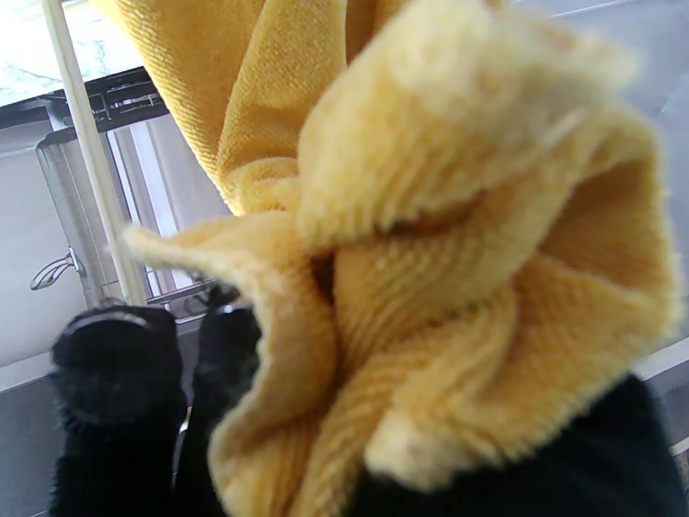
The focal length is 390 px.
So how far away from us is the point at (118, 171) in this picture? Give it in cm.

About 50.3 cm from the camera.

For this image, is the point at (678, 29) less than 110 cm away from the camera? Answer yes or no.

yes

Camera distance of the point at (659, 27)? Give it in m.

The camera is 0.630 m from the point at (659, 27).

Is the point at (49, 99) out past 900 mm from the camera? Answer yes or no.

no

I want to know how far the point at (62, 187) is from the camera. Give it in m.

It's 0.480 m away.

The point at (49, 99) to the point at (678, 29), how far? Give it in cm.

Estimated: 91.0 cm.

